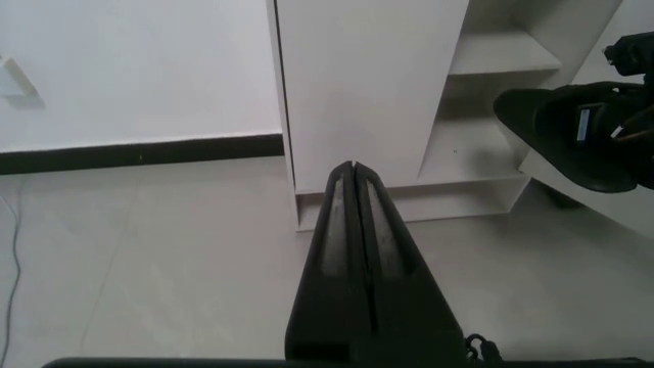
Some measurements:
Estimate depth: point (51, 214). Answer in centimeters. It's 81.8 cm away.
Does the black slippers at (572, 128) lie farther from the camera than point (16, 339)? no
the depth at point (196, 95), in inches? It's roughly 31.4 in from the lens.
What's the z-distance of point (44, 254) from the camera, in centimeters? Its depth is about 75.5 cm.
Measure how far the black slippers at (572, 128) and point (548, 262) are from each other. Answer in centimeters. Roughly 49.9 cm in a straight line.
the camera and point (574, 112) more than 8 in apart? yes
